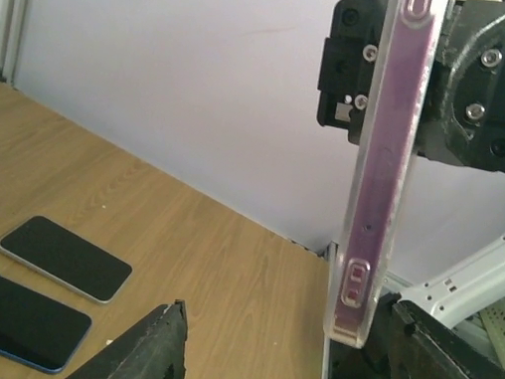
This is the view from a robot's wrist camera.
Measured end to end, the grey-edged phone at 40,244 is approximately 5.8 inches.
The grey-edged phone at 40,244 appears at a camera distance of 18.7 inches.
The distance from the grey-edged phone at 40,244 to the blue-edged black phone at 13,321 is 4.3 inches.
